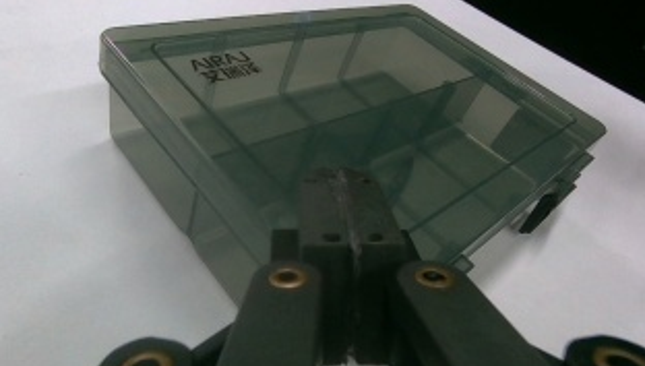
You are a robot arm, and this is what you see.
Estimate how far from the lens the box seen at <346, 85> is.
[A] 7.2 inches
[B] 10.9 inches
[B]
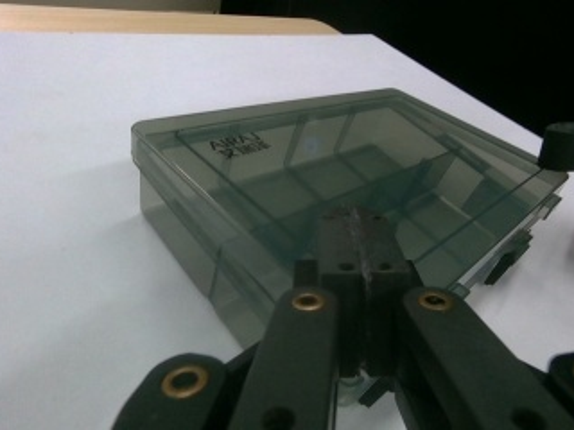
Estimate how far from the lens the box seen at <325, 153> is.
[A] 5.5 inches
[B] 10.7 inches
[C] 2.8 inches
[B]
